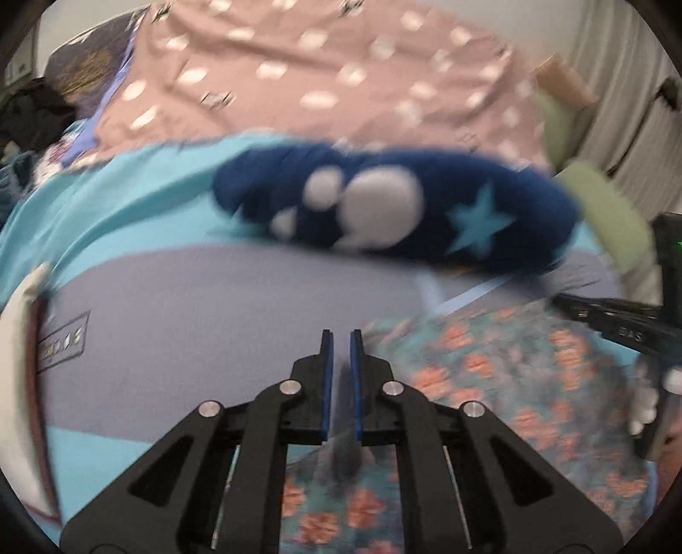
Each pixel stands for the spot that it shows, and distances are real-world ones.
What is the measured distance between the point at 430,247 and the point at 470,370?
10.4 centimetres

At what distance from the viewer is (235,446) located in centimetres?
6.1

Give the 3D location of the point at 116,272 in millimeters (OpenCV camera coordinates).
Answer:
(-192, 2, 162)

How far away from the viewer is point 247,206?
21.1cm

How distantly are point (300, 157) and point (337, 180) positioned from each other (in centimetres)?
3.6

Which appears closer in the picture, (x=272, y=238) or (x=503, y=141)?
(x=272, y=238)

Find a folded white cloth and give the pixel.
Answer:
[19,362]

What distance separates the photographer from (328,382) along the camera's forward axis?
84mm

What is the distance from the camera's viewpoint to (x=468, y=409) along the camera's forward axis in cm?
6.2

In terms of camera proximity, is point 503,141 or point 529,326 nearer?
point 529,326

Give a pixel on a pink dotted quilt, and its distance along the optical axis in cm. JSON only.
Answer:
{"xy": [324, 73], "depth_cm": 49.8}

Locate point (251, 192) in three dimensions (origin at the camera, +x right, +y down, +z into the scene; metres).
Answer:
(-0.074, -0.065, 0.202)

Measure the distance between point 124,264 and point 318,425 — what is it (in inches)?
8.41

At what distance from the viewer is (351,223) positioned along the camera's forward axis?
7.83 inches

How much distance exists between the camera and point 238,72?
0.449 m

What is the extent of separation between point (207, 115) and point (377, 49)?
0.519 metres

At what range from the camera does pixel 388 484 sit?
0.279ft

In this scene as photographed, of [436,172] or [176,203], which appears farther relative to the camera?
[176,203]

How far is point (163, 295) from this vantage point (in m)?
0.150
